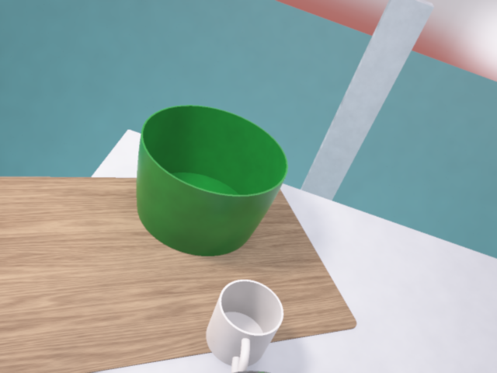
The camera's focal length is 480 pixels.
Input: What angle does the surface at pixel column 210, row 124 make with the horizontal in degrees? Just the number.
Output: 87
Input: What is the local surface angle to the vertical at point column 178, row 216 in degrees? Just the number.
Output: 6
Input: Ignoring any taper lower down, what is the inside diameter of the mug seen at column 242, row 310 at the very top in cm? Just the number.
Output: 7.4
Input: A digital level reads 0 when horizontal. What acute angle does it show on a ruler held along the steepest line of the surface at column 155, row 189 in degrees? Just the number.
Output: 86
